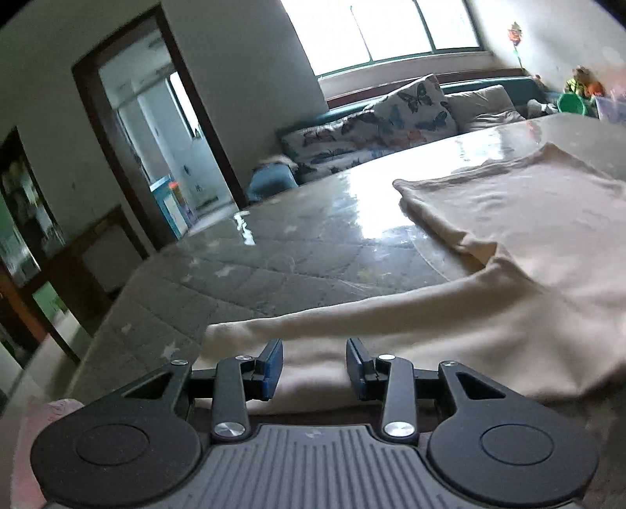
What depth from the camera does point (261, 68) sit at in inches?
61.34

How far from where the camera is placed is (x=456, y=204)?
0.898 feet

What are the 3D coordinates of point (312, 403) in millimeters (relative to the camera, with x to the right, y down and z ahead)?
(-2, 72, 152)

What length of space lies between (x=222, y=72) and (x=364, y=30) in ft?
4.953

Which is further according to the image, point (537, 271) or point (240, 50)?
point (240, 50)

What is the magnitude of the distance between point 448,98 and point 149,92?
391.2 cm

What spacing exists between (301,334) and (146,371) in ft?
0.529

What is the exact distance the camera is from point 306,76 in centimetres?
163.2

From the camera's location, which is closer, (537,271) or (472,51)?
(537,271)

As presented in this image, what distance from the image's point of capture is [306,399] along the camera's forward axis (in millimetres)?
153

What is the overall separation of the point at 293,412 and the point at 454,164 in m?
0.398

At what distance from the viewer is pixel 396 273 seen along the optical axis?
0.738ft

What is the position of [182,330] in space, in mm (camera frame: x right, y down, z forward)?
(-133, 55, 267)

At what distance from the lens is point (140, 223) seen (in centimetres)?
201.1

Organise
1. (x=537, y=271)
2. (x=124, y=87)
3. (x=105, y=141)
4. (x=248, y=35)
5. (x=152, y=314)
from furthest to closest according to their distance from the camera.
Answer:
(x=124, y=87)
(x=105, y=141)
(x=248, y=35)
(x=152, y=314)
(x=537, y=271)

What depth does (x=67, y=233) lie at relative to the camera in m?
1.878

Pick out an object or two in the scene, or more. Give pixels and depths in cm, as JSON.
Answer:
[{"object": "table", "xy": [294, 251], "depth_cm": 31.7}]

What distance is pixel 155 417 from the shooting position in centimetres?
5.9
